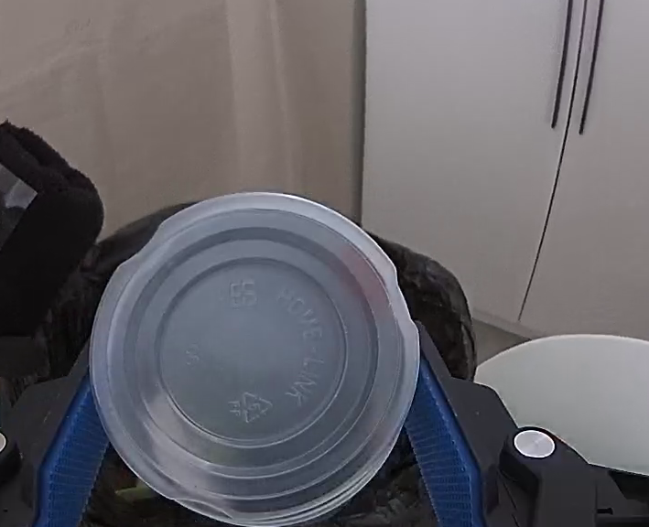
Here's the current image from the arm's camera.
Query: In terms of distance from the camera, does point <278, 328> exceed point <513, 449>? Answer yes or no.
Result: yes
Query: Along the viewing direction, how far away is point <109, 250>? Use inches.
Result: Roughly 13.1 inches.
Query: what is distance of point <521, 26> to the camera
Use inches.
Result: Estimated at 41.0 inches.
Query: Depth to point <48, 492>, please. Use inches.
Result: About 2.7 inches.
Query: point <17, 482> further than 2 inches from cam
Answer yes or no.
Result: yes
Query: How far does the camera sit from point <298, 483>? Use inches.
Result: Point <298, 483> sits about 3.9 inches away.
